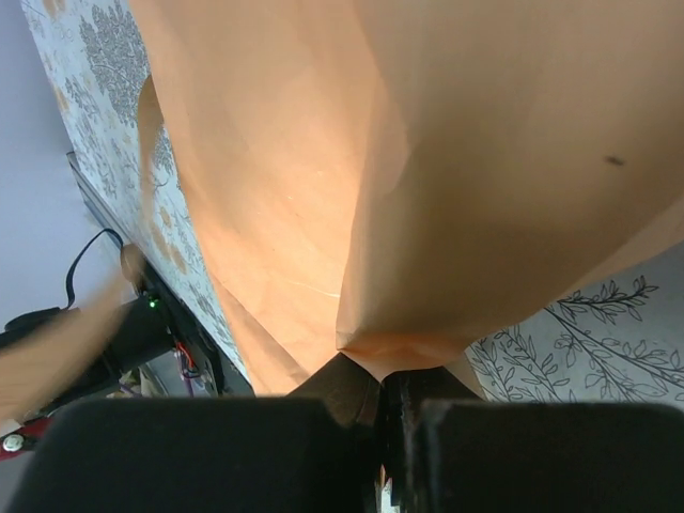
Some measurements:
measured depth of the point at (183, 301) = 0.452 m
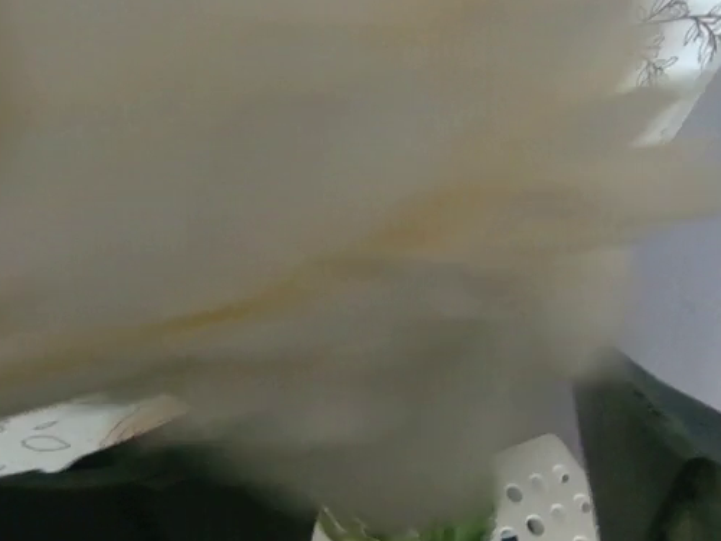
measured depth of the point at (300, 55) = 0.095 m
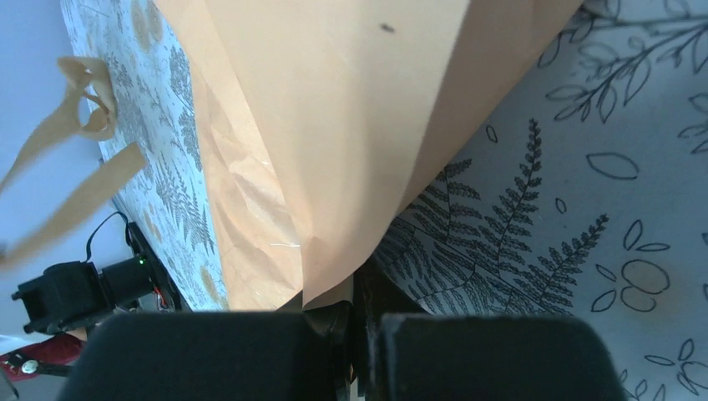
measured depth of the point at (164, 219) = 0.431 m
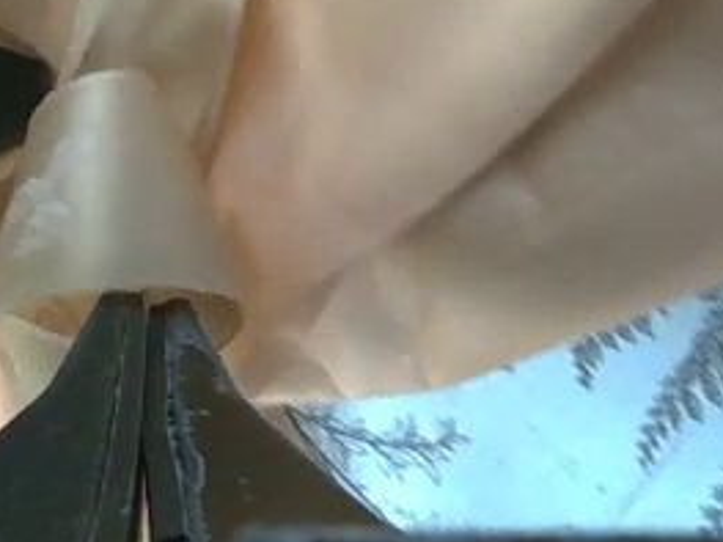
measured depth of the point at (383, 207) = 0.169 m
